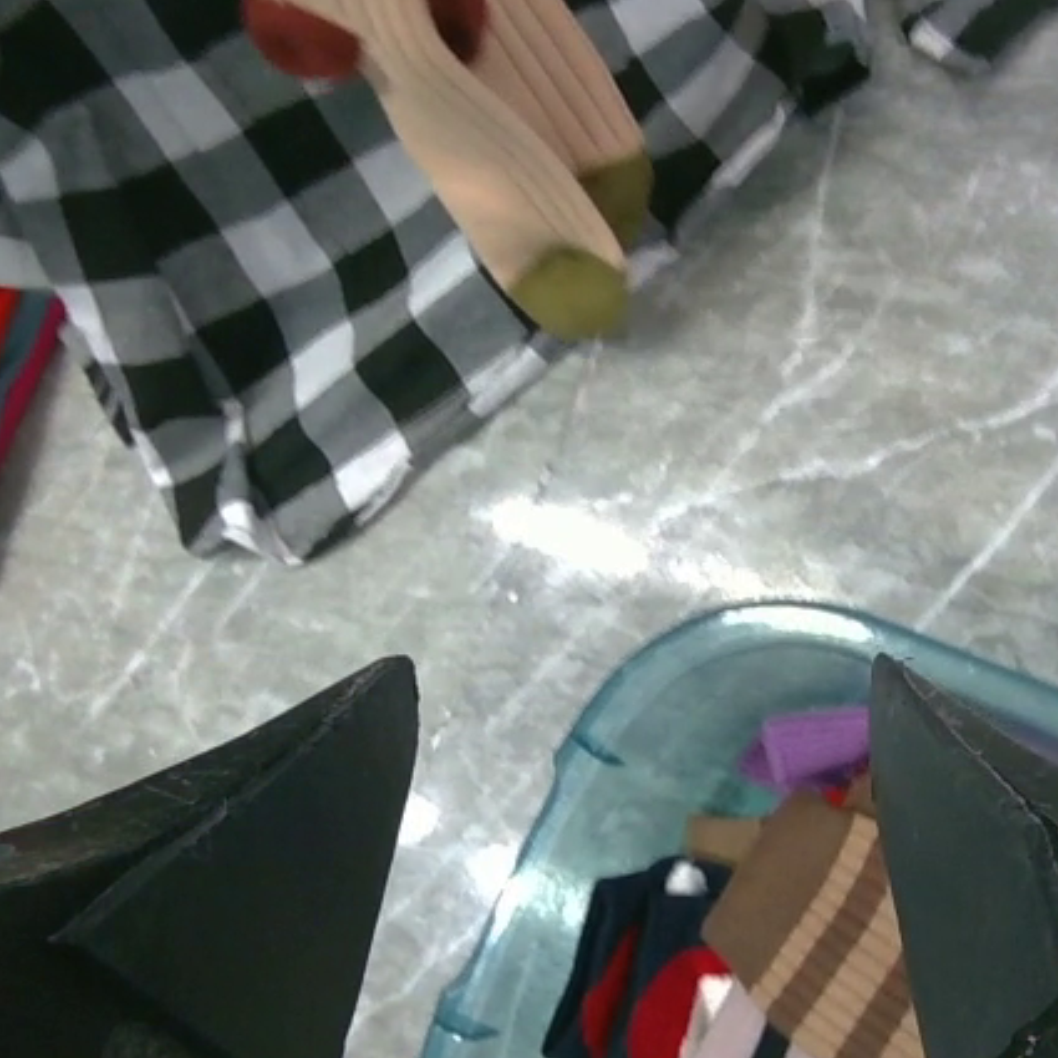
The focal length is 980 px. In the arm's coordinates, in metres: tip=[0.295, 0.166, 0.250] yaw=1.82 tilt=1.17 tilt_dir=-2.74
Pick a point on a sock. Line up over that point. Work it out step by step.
Sock: at (529, 220)
Going straight down, the gripper lands at: (879, 775)
Offset right in the image ≈ -0.113 m
Offset up in the image ≈ 0.210 m
Image right, in the arm's axes = (cos(yaw), sin(yaw)) = (cos(1.82), sin(1.82)) = (-0.247, 0.969)
Image up, in the arm's axes = (-sin(yaw), cos(yaw)) = (-0.969, -0.247)
Move = offset right · image right + offset up · image up = -0.113 · (-0.247, 0.969) + 0.210 · (-0.969, -0.247) = (-0.176, -0.161) m
New position = tip + move = (0.295, 0.166) + (-0.176, -0.161) = (0.119, 0.005) m
Distance to move = √((-0.176)² + (-0.161)²) = 0.239 m
Lined up to begin with (within 0.02 m)? 0.239 ≥ 0.02, so no
